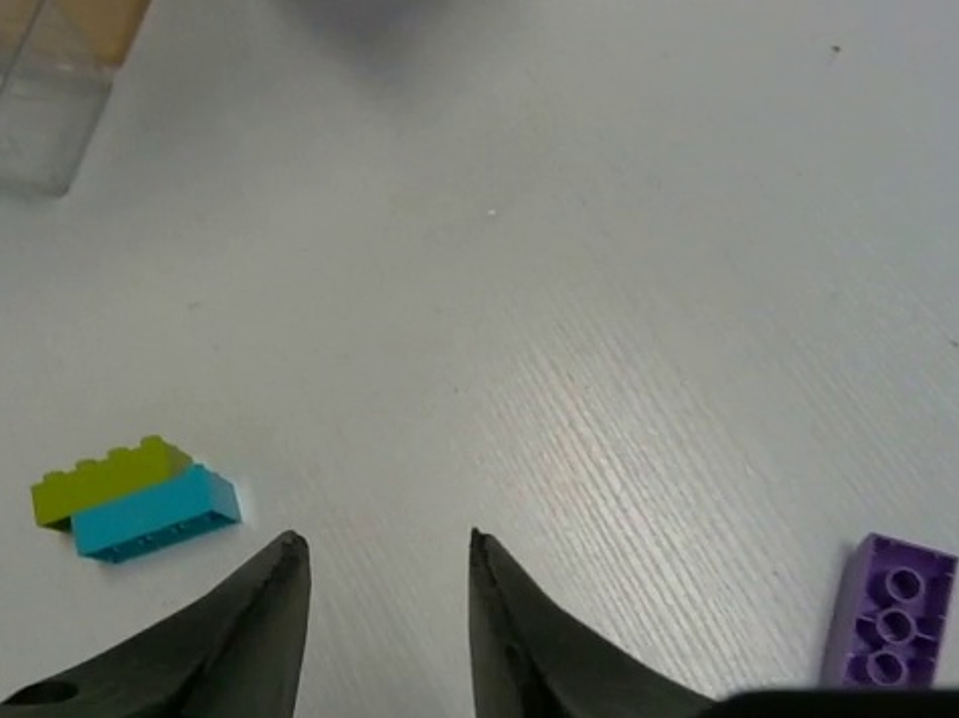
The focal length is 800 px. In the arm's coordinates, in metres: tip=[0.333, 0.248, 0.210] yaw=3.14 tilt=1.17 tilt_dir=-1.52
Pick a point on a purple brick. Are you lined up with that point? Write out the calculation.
Purple brick: pixel (895, 593)
Where the gripper would land, going straight down: (469, 628)
Offset right in the image ≈ 0.163 m
Offset up in the image ≈ 0.010 m
Image right, in the arm's axes = (cos(yaw), sin(yaw)) = (cos(3.14), sin(3.14)) = (-1.000, 0.002)
Image up, in the arm's axes = (-sin(yaw), cos(yaw)) = (-0.002, -1.000)
Move = offset right × image right + offset up × image up = 0.163 × (-1.000, 0.002) + 0.010 × (-0.002, -1.000) = (-0.163, -0.010) m
Goal = tip + move = (0.333, 0.248) + (-0.163, -0.010) = (0.170, 0.238) m
Length of the move = √((-0.163)² + (-0.010)²) = 0.163 m
Lined up (within 0.02 m)? 0.163 ≥ 0.02, so no
